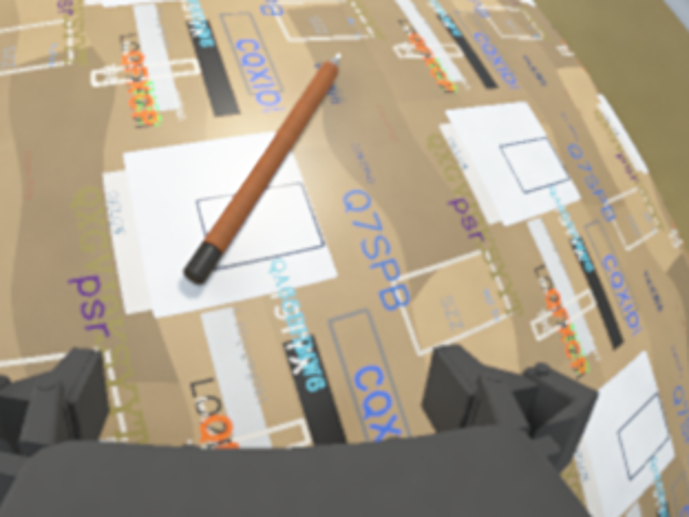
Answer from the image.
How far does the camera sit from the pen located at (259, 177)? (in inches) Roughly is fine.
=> 7 in
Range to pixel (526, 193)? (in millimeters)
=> 232 mm
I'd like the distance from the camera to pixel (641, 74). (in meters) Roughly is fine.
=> 2.19 m
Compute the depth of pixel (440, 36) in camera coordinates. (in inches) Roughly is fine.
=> 10 in
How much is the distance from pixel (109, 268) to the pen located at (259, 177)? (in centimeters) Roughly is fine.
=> 6 cm
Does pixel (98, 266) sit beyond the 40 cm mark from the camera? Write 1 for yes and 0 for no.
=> 0
